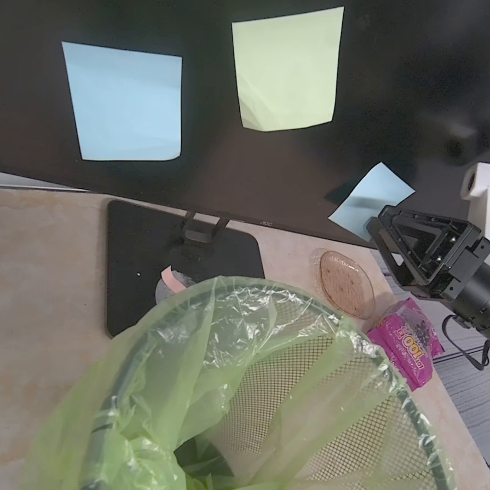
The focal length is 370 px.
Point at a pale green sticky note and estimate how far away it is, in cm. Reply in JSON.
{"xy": [284, 48], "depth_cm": 25.2}
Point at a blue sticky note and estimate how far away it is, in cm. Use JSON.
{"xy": [124, 85], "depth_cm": 25.8}
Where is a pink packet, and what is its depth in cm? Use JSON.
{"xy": [404, 333], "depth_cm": 68.3}
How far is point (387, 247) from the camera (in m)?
0.41
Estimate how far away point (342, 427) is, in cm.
28.5
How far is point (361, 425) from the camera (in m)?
0.28
